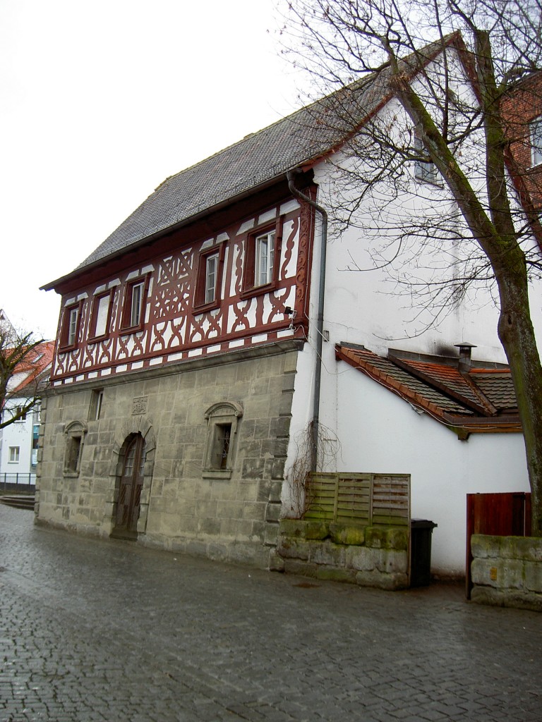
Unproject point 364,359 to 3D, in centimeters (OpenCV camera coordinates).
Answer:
(157, -3, 1258)

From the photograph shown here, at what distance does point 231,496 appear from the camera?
13.1m

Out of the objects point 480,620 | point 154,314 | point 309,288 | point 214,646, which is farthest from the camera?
point 154,314

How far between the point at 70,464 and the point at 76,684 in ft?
47.7

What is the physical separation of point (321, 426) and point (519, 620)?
536cm

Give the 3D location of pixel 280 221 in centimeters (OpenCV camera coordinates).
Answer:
(17, -250, 1347)

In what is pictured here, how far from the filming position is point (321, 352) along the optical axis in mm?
12703

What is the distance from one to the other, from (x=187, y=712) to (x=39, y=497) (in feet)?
54.5

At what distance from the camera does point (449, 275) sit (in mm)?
14977

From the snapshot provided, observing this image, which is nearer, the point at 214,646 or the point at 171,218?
the point at 214,646

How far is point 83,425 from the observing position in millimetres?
18766

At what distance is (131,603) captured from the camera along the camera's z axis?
8.57m

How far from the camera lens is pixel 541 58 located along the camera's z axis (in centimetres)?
738

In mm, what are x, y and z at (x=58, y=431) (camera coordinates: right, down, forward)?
(-5662, 1893, 20031)

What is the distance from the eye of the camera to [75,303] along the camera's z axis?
67.3 feet

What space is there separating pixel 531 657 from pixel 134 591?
5.00m

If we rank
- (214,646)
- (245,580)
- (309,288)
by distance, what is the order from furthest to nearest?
1. (309,288)
2. (245,580)
3. (214,646)

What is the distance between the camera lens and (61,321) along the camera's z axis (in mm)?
20969

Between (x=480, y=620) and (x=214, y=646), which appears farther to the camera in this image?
(x=480, y=620)

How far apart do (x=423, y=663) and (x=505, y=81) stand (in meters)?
6.35

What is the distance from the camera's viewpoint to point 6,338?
3503 centimetres

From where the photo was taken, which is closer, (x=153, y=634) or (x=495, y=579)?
(x=153, y=634)

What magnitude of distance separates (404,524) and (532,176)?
4888 millimetres
